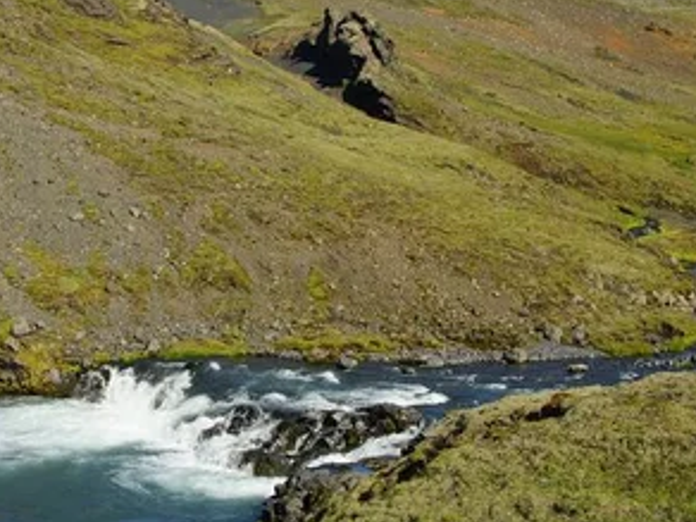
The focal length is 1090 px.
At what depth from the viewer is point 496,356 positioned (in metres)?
67.4

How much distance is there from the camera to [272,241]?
74.5 meters

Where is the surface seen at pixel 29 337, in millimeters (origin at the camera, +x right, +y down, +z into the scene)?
(-18043, 4327, 60801)

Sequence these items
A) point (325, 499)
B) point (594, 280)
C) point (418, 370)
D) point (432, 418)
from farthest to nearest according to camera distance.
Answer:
1. point (594, 280)
2. point (418, 370)
3. point (432, 418)
4. point (325, 499)

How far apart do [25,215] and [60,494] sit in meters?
29.0

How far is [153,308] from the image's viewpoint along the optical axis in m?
66.4

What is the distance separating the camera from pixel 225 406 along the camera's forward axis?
54420 mm

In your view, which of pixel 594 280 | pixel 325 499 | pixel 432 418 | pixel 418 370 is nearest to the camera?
pixel 325 499

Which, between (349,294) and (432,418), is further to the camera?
(349,294)

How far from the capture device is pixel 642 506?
3362cm

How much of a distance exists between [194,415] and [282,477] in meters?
8.10

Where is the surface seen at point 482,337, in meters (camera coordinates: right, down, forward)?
(8.48, 4.84, 69.60)

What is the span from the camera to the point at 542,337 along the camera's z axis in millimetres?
70402

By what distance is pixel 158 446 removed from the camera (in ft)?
170

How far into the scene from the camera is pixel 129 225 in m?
71.6

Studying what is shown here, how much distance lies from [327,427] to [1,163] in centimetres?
3471

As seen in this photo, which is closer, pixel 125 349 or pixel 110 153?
pixel 125 349

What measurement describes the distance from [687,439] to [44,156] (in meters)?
51.7

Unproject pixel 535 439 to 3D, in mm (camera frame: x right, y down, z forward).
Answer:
(6628, 6366, 39189)

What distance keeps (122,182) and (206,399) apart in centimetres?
2496

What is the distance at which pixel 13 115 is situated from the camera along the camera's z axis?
78.3 m

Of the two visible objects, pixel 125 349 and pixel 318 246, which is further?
pixel 318 246

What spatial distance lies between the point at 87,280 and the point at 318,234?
17.5 meters
